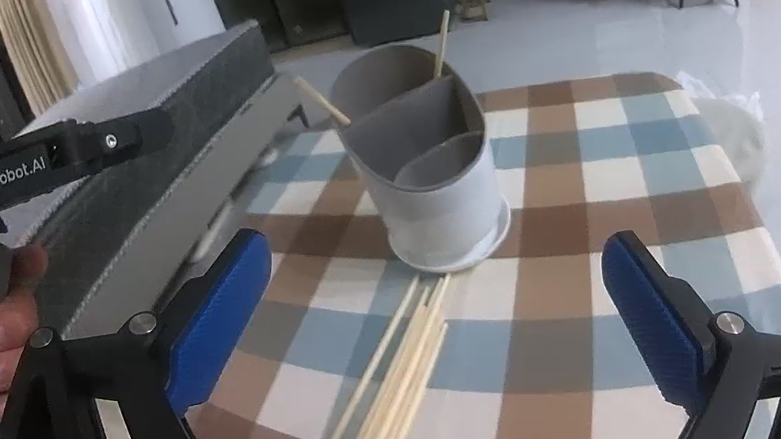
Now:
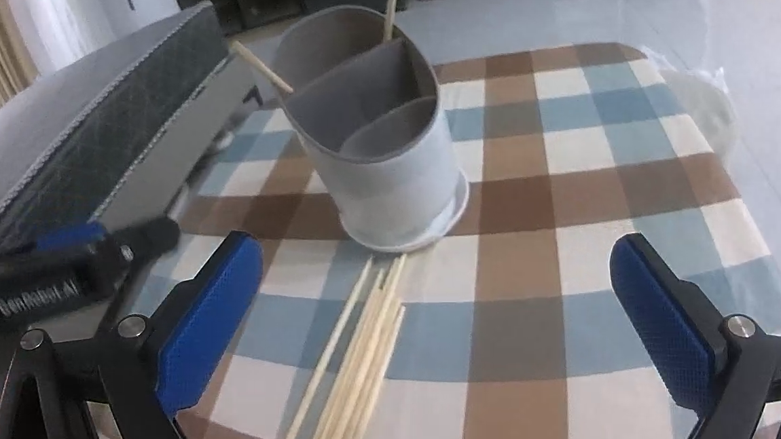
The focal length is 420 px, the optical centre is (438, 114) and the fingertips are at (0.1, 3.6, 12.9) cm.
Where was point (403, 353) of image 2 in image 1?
[444, 365]
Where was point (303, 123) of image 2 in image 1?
[361, 154]
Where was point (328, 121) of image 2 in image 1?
[383, 152]
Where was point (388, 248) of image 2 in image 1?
[434, 268]
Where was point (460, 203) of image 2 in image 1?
[502, 228]
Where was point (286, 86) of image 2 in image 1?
[345, 118]
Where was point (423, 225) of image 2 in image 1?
[467, 248]
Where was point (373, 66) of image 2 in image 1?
[425, 101]
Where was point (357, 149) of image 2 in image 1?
[410, 179]
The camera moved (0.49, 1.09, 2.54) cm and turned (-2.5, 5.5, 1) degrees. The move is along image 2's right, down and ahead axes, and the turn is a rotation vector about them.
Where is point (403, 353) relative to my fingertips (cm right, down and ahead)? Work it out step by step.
Match in image 1: (444, 365)
Lens distortion: too large to triangulate
Estimated depth ≈ 25.0 cm
Right of the camera ≈ -2.4 cm
Down from the camera ≈ 16.2 cm
From the fingertips = (right, down, depth) − fingertips = (-2.4, 16.2, 25.0) − (0.1, 3.6, 12.9) = (-2.5, 12.6, 12.1) cm
Would the fingertips close on that exact spot? no
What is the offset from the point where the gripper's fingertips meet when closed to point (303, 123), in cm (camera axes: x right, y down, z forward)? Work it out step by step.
Match in image 1: (361, 154)
Lens distortion: too large to triangulate
Estimated depth ≈ 28.4 cm
Right of the camera ≈ -9.5 cm
Down from the camera ≈ 0.6 cm
From the fingertips = (right, down, depth) − fingertips = (-9.5, 0.6, 28.4) − (0.1, 3.6, 12.9) = (-9.6, -3.0, 15.5) cm
Would the fingertips close on that exact spot? no
